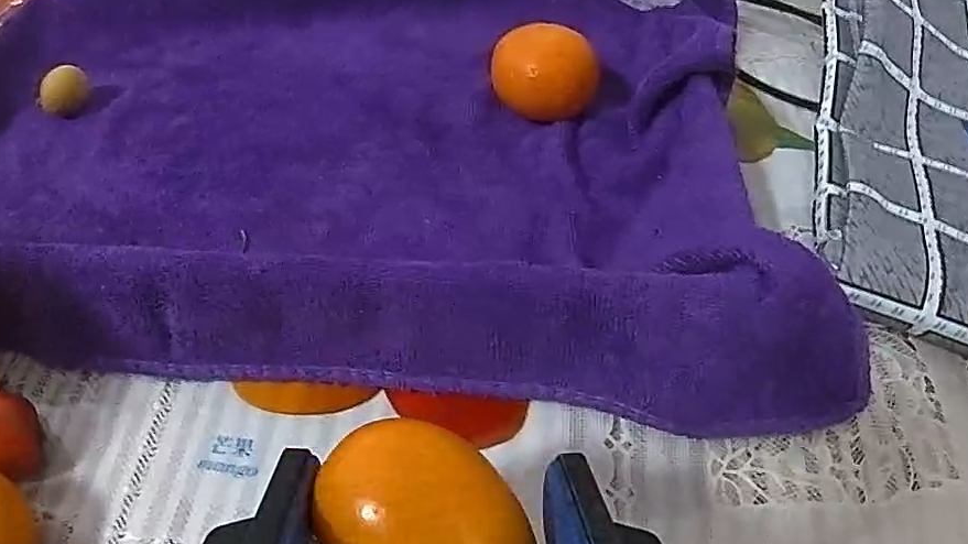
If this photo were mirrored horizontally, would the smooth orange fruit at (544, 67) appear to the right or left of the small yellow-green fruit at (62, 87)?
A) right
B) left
B
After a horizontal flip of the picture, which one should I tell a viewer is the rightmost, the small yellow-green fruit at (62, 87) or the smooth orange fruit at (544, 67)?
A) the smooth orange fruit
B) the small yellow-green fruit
B
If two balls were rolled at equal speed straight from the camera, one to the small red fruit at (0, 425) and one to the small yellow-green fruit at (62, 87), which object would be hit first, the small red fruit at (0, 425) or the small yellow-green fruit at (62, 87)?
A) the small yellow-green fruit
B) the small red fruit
B
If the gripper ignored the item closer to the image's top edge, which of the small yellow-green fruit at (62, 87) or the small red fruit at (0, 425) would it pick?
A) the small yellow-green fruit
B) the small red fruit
B
